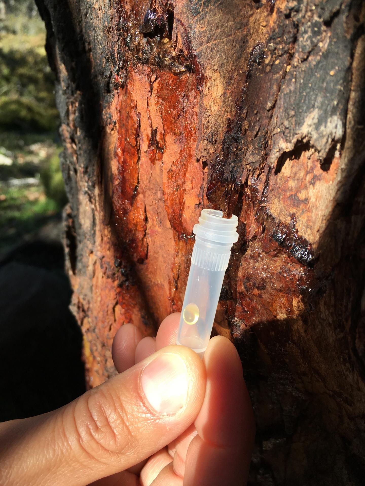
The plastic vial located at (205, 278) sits 0.133 metres from the camera.
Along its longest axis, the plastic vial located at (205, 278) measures 0.043 metres.
